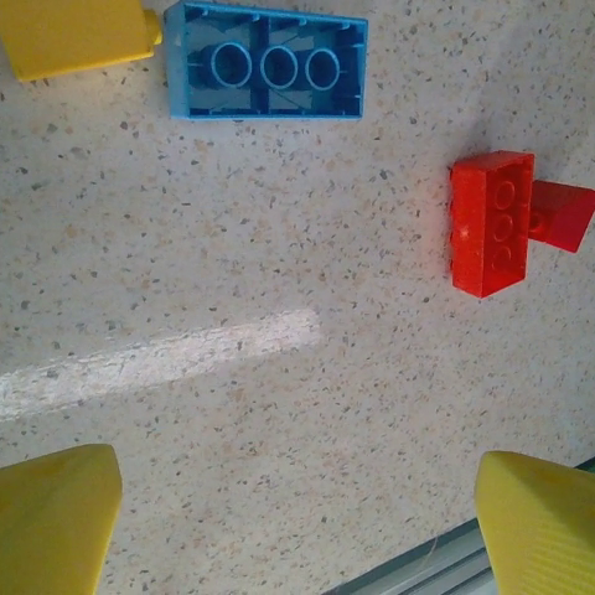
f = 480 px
Would the test x > width / 2 evaluate to true for the yellow brick at [67, 31]?
Answer: no
Viewing this image upside down (turned, not mirrored), which side of the yellow brick at [67, 31] is the blue brick at [265, 60] on, left or right?
Answer: left
